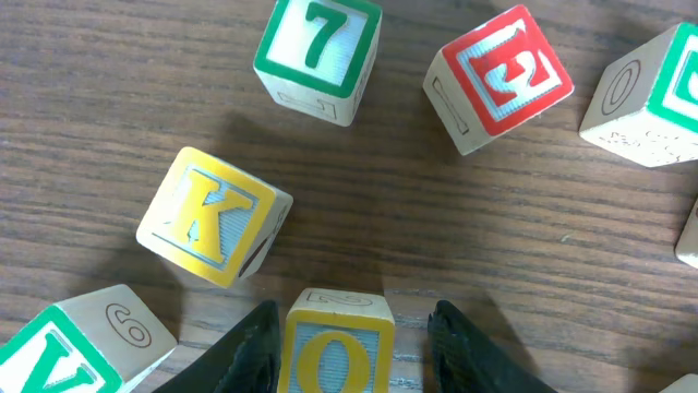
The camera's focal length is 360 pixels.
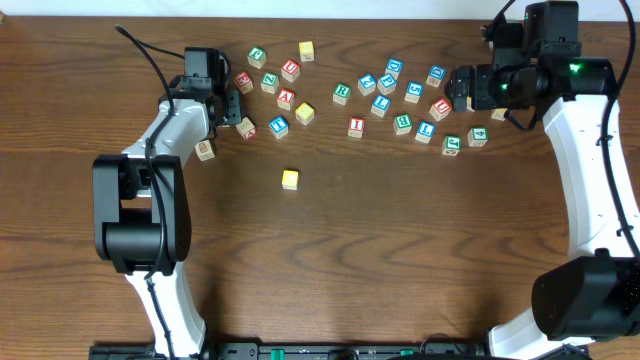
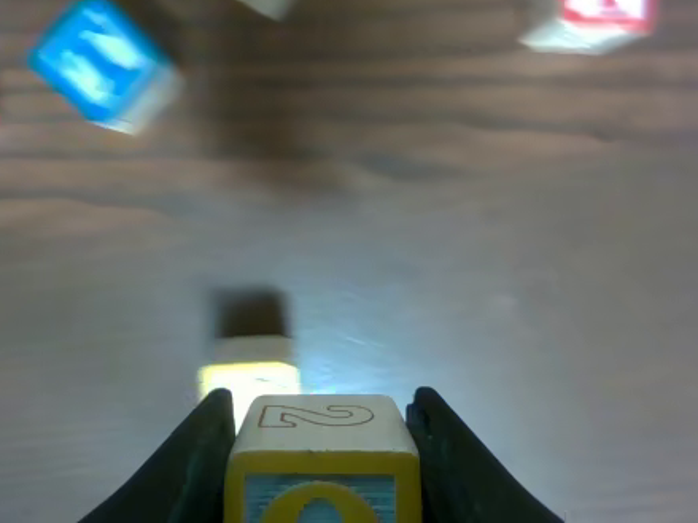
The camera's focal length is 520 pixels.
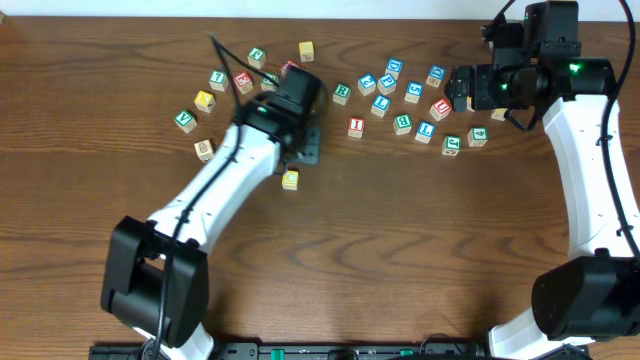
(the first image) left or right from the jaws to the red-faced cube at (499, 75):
right
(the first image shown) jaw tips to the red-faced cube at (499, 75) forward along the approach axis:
3.4 centimetres
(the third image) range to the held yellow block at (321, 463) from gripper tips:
2.4 centimetres
